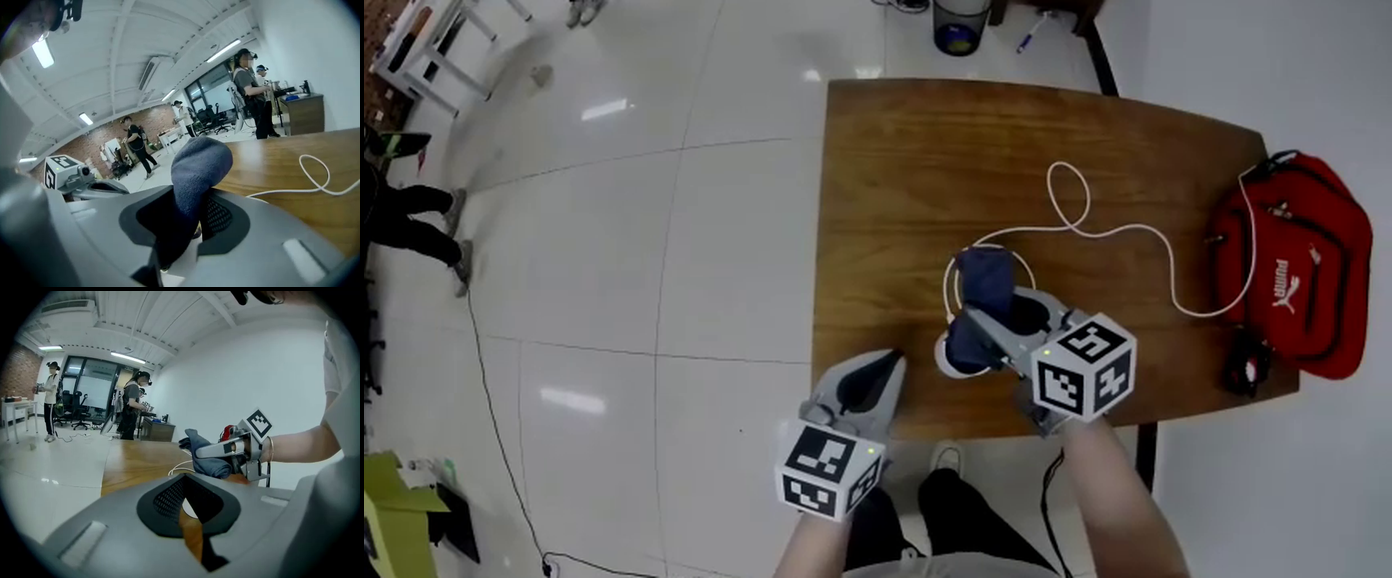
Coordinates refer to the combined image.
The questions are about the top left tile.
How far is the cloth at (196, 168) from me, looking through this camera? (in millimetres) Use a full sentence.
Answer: The estimated depth of the cloth at (196, 168) from the camera is 83mm.
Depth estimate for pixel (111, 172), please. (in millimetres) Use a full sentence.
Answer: Pixel (111, 172) lies at roughly 3626mm from the camera.
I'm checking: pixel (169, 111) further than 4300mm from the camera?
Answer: Yes.
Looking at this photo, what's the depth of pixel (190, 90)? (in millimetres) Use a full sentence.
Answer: Along the camera's viewing axis, pixel (190, 90) is 4662mm out.
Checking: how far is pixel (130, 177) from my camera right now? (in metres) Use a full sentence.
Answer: Relative to the camera, pixel (130, 177) sits at a depth of 2.93m.
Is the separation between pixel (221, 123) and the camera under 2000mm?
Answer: No.
